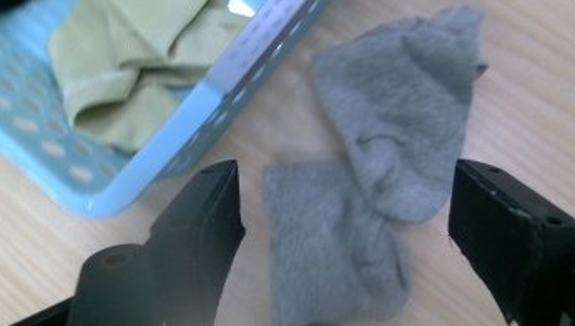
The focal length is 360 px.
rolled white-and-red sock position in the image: rolled white-and-red sock not found
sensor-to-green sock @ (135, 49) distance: 19.6 cm
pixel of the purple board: purple board not found
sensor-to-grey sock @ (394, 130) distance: 19.1 cm
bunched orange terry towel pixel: not found
